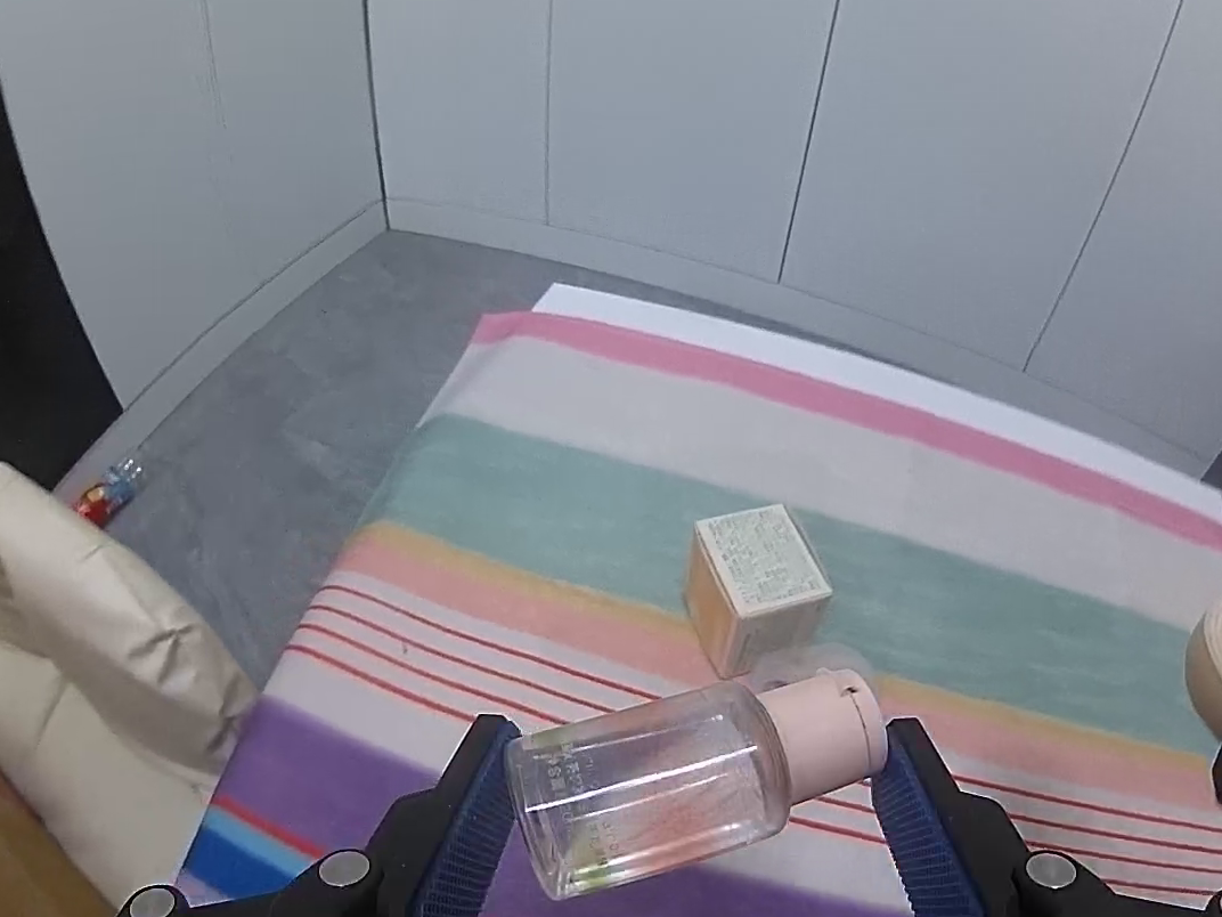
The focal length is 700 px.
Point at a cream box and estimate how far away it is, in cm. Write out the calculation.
Pixel: (759, 576)
Edge pixels: (718, 516), (782, 652)
Size in the image = sqrt((782 - 718)**2 + (652 - 516)**2) = 150 px
Physical size ~ 6.3 cm
Distance = focal length * physical size / size in the image = 700 * 6.3 / 150 = 29.4 cm
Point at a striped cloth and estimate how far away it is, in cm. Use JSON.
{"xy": [584, 468], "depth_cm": 37.3}
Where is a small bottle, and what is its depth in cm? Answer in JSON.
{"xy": [107, 491], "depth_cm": 82.0}
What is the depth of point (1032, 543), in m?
0.38
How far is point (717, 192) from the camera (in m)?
1.09
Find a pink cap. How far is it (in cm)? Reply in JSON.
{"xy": [828, 735], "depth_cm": 10.7}
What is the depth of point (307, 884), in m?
0.07
